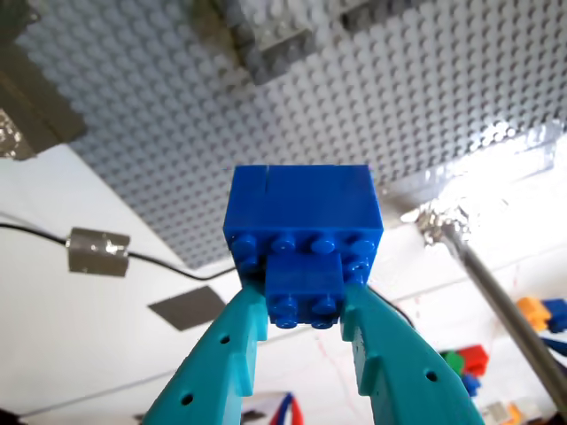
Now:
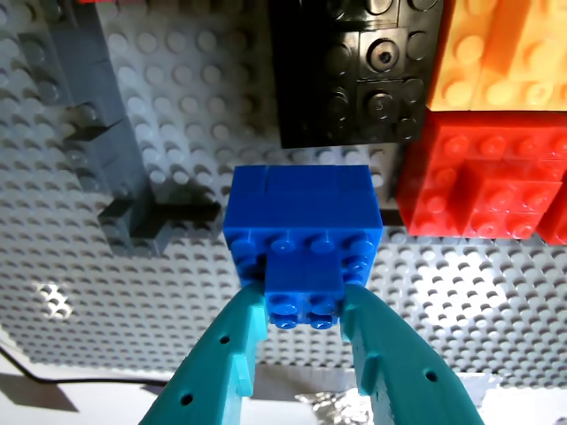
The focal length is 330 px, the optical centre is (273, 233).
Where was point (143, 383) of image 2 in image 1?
hidden
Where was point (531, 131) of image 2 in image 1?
out of view
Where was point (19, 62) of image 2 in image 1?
out of view
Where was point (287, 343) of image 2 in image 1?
[382, 158]
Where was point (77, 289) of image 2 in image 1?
[213, 173]
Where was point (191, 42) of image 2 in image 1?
out of view
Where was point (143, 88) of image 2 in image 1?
out of view
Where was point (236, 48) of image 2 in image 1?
out of view
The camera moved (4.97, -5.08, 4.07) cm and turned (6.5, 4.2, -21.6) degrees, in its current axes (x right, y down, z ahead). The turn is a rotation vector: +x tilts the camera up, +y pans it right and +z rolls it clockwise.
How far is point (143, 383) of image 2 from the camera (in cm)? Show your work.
Same point in image 1: hidden, so can't triangulate
Depth by eye ≈ 20.9 cm
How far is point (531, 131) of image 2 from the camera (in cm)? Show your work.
Same point in image 1: out of view, so can't triangulate
Depth by eye ≈ 7.1 cm
